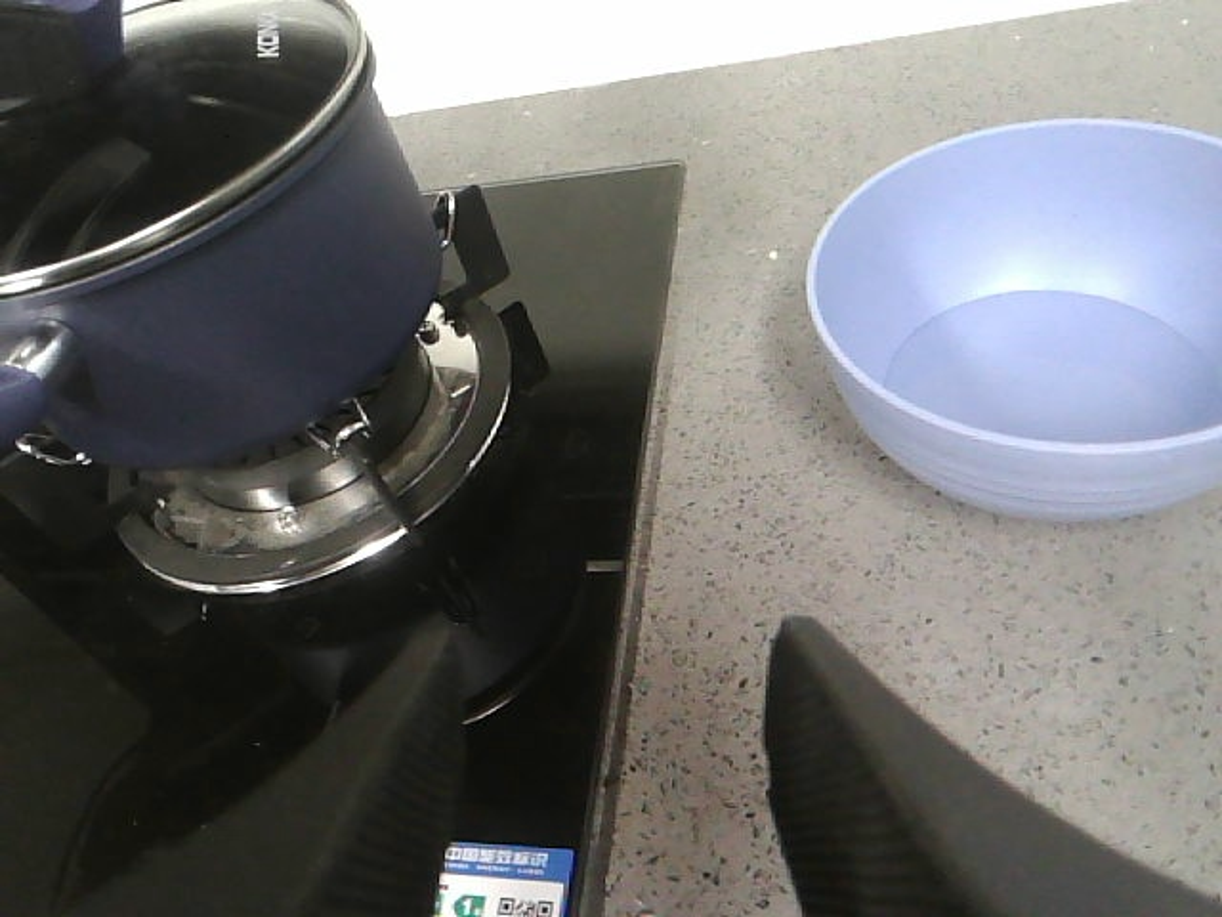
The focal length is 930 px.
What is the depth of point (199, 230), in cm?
25.9
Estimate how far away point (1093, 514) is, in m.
0.26
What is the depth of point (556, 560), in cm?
33.4
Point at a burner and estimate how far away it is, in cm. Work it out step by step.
Position in the image: (308, 507)
Opposite edges: (145, 565), (511, 375)
Apparent size = √((511 - 145)² + (565 - 375)²) = 412 px
Real size ≈ 16.1 cm
Depth = focal length × real size / apparent size = 930 × 16.1 / 412 = 36.3 cm
